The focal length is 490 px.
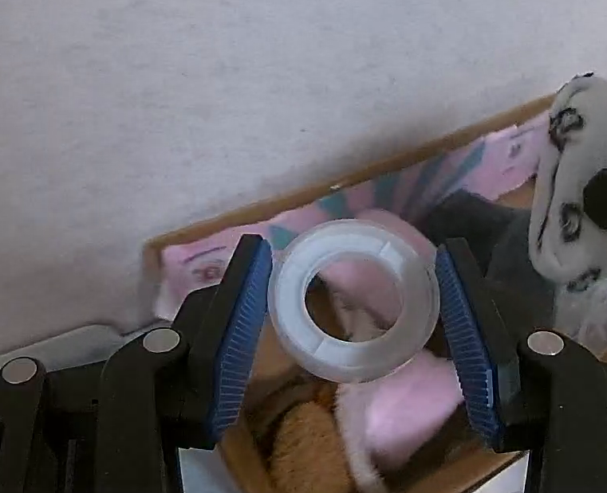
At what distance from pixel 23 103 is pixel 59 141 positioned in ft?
0.074

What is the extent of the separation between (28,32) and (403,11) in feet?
0.513

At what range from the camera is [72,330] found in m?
0.251

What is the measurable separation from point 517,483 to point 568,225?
208 mm

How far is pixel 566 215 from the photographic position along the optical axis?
16.8 cm

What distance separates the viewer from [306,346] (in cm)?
14.5

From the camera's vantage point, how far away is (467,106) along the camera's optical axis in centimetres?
27.8

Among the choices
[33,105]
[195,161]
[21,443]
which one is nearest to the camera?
[21,443]

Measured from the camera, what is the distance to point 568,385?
0.071 meters

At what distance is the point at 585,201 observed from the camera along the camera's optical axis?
0.164 metres

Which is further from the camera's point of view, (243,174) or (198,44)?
(243,174)

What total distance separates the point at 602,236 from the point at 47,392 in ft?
0.599

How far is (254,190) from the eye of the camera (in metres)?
0.239

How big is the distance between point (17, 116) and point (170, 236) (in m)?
0.101

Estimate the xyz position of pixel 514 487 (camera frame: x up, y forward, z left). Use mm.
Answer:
(-169, 280, -133)

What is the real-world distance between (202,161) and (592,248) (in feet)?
0.536

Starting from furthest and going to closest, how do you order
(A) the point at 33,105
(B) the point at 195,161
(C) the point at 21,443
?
(B) the point at 195,161 > (A) the point at 33,105 > (C) the point at 21,443

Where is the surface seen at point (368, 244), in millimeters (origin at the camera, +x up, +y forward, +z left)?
(0, 143, -19)

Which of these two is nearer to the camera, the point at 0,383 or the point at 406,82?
the point at 0,383

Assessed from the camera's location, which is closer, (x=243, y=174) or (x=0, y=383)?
(x=0, y=383)

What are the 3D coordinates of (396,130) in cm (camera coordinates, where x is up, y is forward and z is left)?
(6.3, 25.7, -5.1)

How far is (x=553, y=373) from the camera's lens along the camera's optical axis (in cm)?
7.4

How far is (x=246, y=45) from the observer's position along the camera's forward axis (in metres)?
0.171
